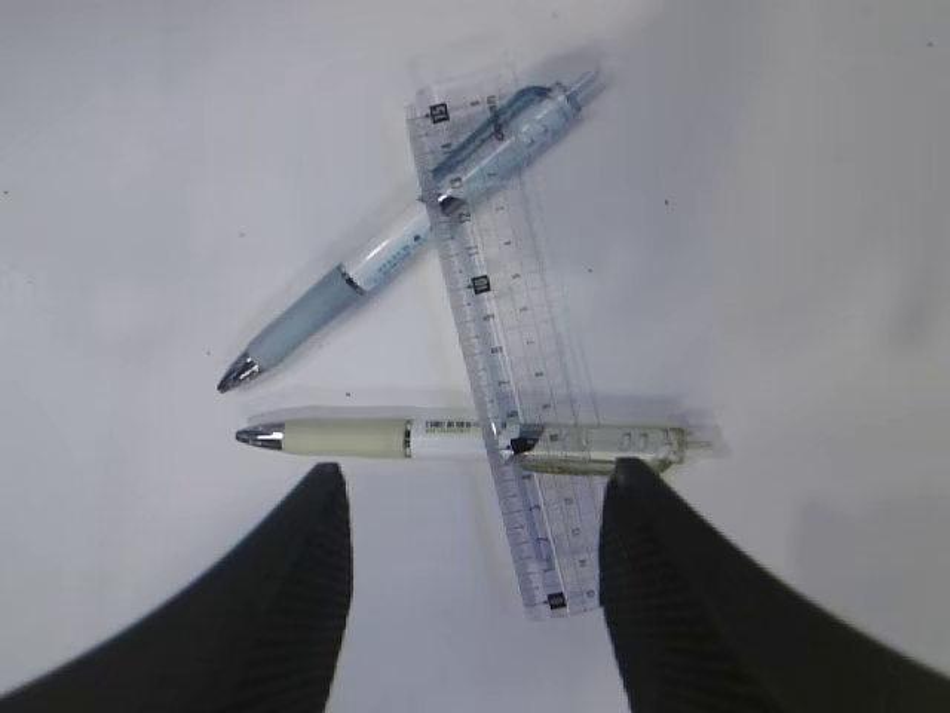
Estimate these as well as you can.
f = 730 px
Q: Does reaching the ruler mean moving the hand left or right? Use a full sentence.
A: Compared with the jaws, the ruler is off to the right.
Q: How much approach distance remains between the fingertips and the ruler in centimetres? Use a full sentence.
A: The remaining forward travel before the fingers are even with the ruler is 10.9 cm.
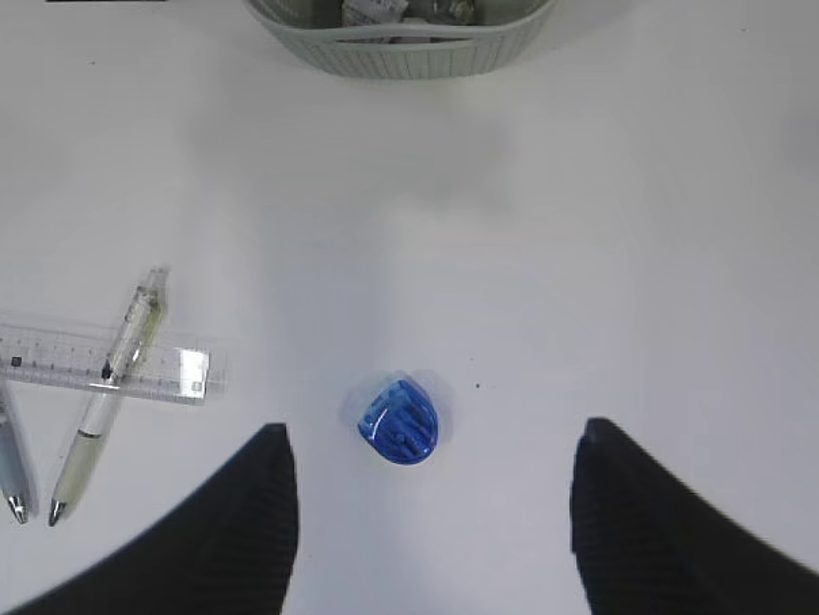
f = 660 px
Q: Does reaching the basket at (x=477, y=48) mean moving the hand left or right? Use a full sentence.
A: Compared with the jaws, the basket is off to the right.
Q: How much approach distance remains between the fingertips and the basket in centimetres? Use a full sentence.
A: The remaining forward travel before the fingers are even with the basket is 21.4 cm.
